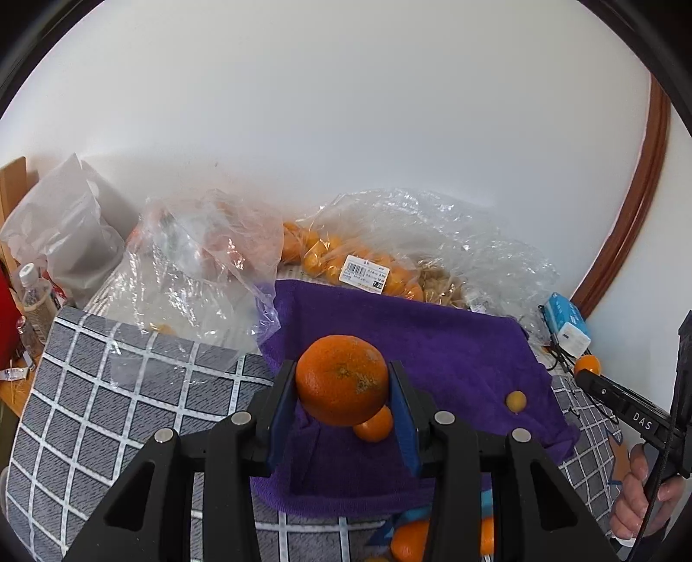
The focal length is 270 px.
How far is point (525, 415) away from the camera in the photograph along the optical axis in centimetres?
23.9

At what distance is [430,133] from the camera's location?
31.9 cm

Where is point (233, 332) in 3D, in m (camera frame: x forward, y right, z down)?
(0.224, -0.097, 0.028)

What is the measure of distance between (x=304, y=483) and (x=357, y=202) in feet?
1.021

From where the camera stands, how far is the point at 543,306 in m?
0.508

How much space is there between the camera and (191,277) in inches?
8.84

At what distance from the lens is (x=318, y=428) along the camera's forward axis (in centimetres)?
18.5

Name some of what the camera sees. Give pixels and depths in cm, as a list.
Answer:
- purple towel (433, 342): 30.2 cm
- small yellowish fruit (516, 400): 23.9 cm

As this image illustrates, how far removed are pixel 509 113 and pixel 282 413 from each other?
491 mm

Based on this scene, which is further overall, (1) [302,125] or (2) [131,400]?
(1) [302,125]

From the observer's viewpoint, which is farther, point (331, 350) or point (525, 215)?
point (525, 215)

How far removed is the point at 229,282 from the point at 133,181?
0.326m

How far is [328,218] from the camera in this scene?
33.2 centimetres

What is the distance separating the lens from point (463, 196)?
0.378 metres

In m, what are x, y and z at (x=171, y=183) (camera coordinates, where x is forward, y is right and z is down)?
(0.336, -0.277, -0.191)

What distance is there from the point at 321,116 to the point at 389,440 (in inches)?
15.38

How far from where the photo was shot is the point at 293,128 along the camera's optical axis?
1.019ft

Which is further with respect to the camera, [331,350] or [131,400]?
[131,400]
